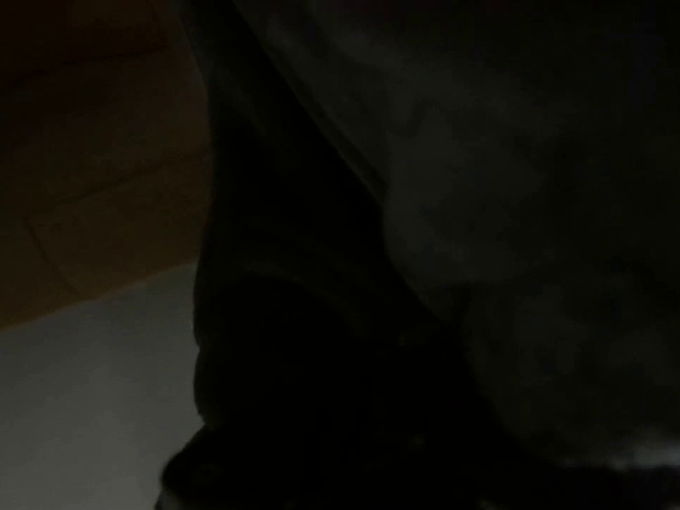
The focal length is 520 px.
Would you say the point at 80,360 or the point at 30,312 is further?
the point at 80,360

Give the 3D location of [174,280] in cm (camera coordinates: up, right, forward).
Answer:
(-5.8, -37.0, 118.8)

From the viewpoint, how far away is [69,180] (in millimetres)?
857

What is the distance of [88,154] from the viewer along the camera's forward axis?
86.4cm

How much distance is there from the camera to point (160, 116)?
0.88m

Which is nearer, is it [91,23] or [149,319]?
[91,23]

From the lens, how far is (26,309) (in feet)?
2.90

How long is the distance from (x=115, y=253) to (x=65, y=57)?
1.056ft

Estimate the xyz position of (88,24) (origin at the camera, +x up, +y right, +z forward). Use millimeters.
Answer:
(353, -383, 817)

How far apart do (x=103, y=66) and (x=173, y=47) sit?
0.387 feet

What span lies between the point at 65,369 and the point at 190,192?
58.4cm

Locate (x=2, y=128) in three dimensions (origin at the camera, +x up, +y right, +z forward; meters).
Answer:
(0.207, -0.551, 0.881)

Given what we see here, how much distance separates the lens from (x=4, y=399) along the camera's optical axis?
119.5 centimetres

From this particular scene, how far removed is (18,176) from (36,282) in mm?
175

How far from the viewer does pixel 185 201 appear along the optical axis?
887 millimetres

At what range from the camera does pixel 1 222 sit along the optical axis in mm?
854

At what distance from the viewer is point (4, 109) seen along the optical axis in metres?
0.89

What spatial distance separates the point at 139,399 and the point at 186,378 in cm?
11.2

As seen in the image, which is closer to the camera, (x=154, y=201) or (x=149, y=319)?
(x=154, y=201)

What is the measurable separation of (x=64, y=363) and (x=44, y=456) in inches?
7.58

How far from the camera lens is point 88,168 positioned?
2.818ft
